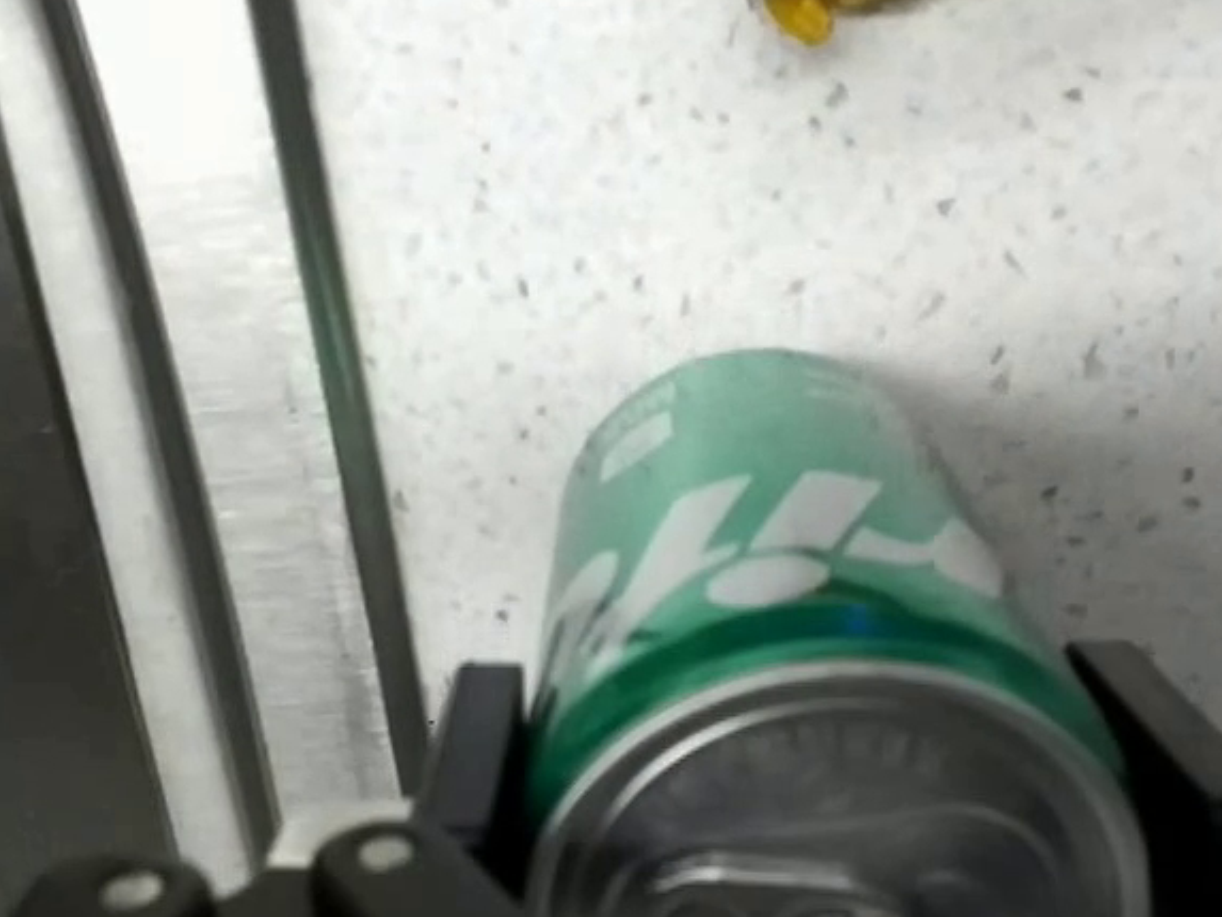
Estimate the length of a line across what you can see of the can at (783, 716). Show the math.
Physical span ~ 4.9 cm
Edge pixels: (534, 729), (1090, 702)
Span in the image = sqrt((1090 - 534)**2 + (729 - 702)**2) = 557 px
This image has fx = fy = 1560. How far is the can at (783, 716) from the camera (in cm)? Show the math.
Depth = focal length * physical span / span in the image = 1560 * 4.9 / 557 = 13.7 cm
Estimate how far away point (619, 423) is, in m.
0.209
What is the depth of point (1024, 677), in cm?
13.3
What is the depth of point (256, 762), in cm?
26.4
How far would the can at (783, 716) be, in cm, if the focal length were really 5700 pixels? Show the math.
Depth = focal length * physical span / span in the image = 5700 * 4.9 / 557 = 50.1 cm
